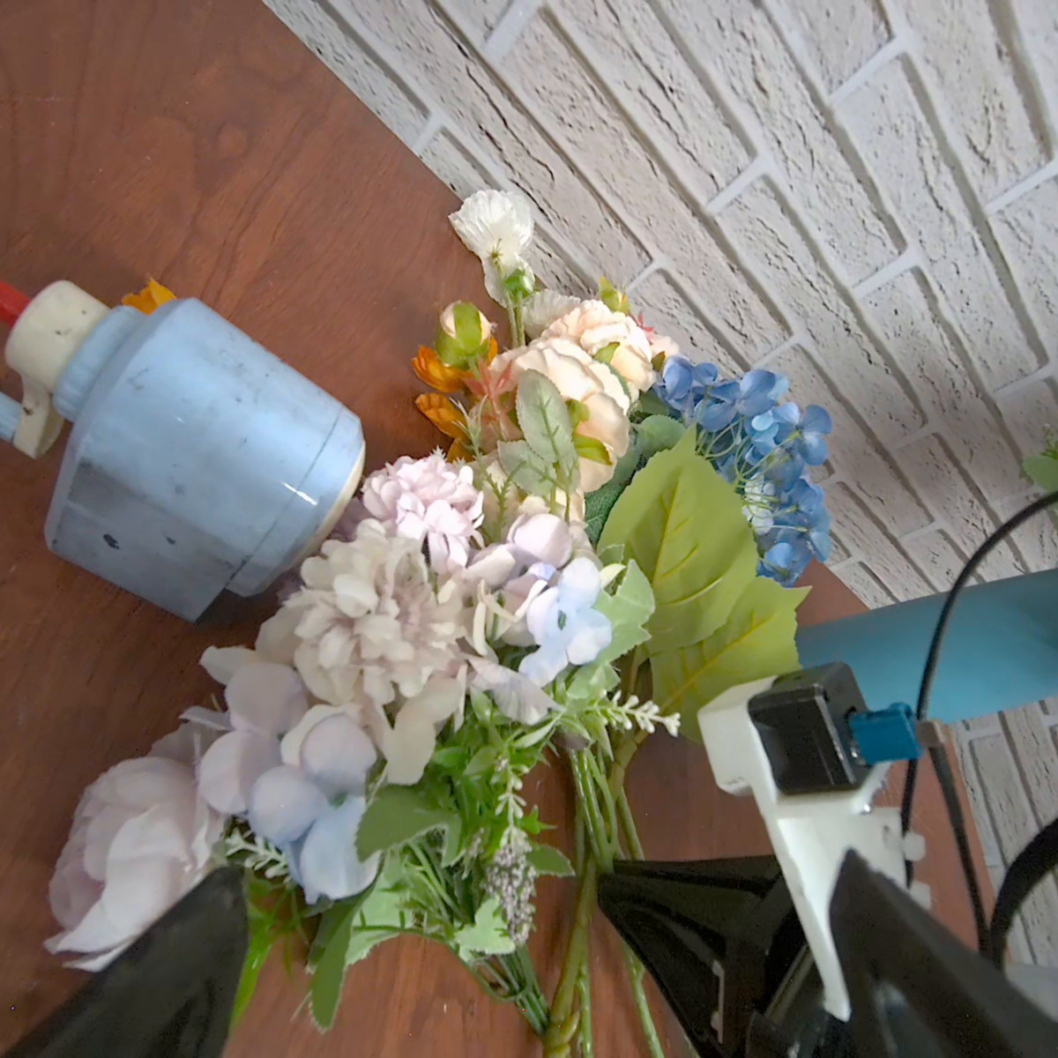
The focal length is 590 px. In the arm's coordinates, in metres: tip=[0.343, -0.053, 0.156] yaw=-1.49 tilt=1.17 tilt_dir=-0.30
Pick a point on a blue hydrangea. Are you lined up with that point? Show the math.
Blue hydrangea: at (764, 458)
Spot straight below the gripper: (304, 919)
Offset right in the image ≈ 0.263 m
Offset up in the image ≈ 0.265 m
Image right, in the arm's axes = (cos(yaw), sin(yaw)) = (cos(-1.49), sin(-1.49)) = (0.081, -0.997)
Image up, in the arm's axes = (-sin(yaw), cos(yaw)) = (0.997, 0.081)
Move = offset right × image right + offset up × image up = 0.263 × (0.081, -0.997) + 0.265 × (0.997, 0.081) = (0.286, -0.241) m
Target = tip + move = (0.343, -0.053) + (0.286, -0.241) = (0.629, -0.294) m
Length of the move = √(0.286² + (-0.241)²) = 0.374 m
Lined up (within 0.02 m)? 0.374 ≥ 0.02, so no
